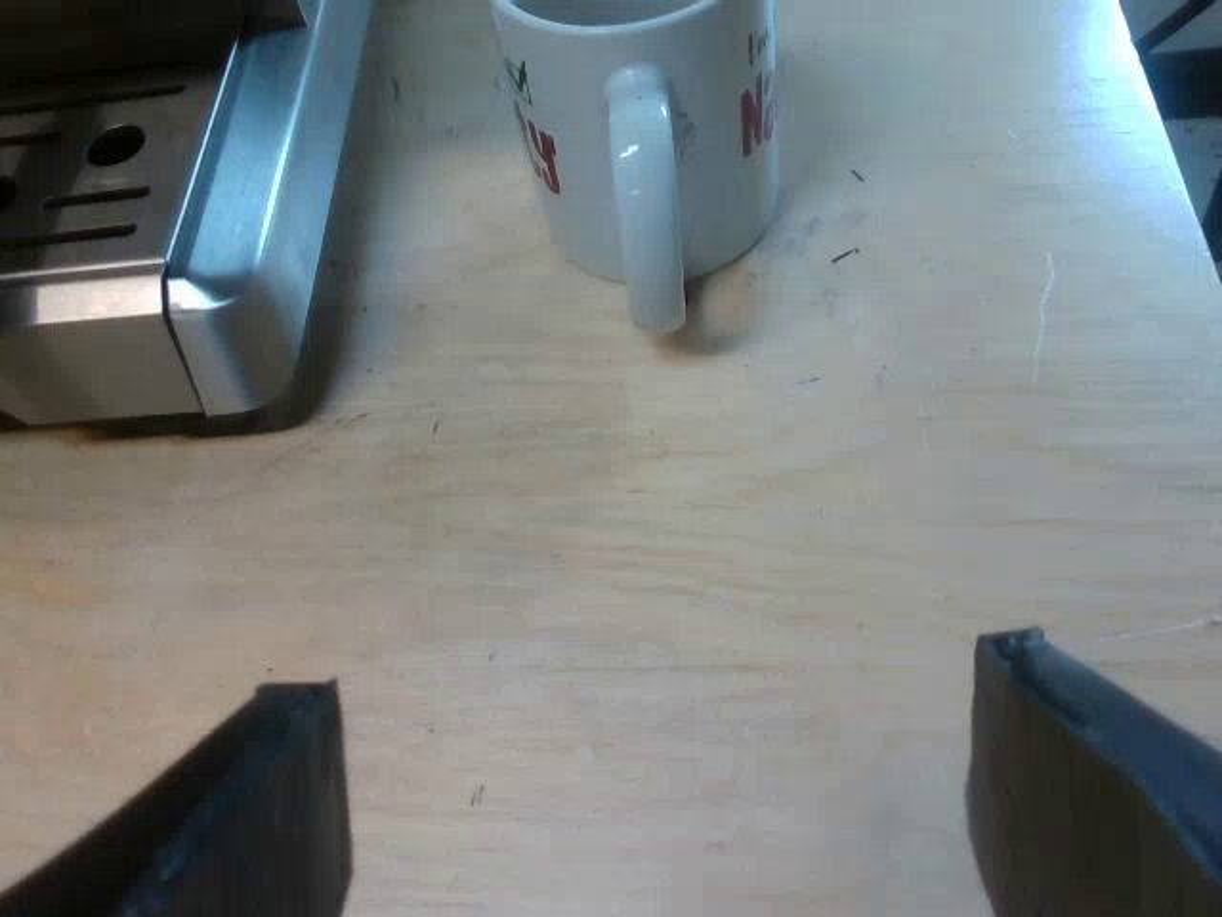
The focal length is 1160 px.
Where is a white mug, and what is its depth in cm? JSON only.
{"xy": [642, 96], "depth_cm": 30.3}
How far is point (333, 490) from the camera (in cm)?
34.8
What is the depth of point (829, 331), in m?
0.36
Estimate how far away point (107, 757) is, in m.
0.31
